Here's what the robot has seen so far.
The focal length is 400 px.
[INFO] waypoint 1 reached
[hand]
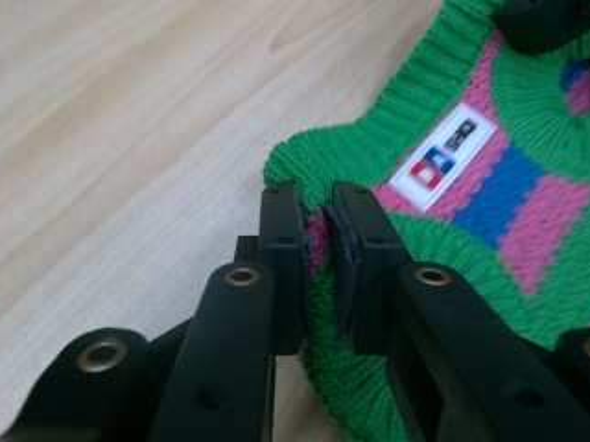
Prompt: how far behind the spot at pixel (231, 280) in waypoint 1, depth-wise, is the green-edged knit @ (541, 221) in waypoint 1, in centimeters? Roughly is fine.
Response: Depth difference is 5 cm.

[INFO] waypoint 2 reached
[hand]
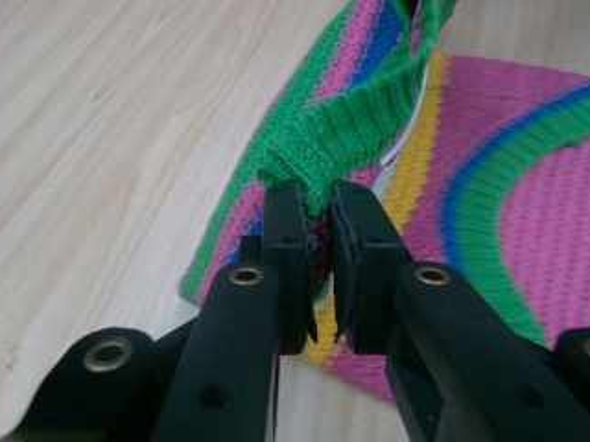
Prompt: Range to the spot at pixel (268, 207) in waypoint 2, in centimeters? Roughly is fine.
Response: About 10 cm.

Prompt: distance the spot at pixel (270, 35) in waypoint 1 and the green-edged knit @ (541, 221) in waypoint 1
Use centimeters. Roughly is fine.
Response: I'd say 12 cm.

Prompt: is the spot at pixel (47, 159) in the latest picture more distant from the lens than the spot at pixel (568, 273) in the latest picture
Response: yes

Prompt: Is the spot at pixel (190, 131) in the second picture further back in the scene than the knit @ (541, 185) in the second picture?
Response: yes

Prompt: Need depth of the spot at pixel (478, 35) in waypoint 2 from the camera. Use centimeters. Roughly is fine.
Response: Depth: 22 cm.

